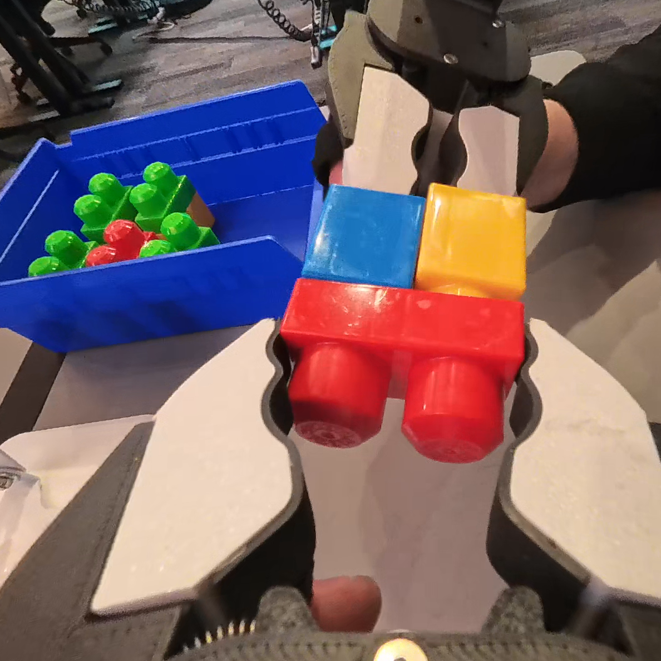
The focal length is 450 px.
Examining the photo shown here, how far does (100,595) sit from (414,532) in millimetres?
239

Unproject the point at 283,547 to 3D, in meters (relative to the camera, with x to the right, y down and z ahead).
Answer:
(-0.007, 0.034, 0.070)

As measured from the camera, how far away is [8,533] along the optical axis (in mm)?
360

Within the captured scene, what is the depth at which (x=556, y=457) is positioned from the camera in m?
0.073

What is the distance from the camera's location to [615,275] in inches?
12.85

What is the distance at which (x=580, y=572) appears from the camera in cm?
5.5

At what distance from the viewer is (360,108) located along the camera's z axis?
16.7 cm

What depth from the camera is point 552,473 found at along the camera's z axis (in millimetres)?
70

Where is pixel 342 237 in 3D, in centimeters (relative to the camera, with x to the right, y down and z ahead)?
(0.5, -2.6, 13.2)

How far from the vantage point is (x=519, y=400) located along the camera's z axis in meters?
0.095

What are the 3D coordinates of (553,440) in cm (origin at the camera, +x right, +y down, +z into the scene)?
(4.2, 2.1, 7.7)

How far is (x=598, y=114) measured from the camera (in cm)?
30.2

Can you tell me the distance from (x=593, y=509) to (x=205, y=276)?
328mm

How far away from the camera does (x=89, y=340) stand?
0.452m
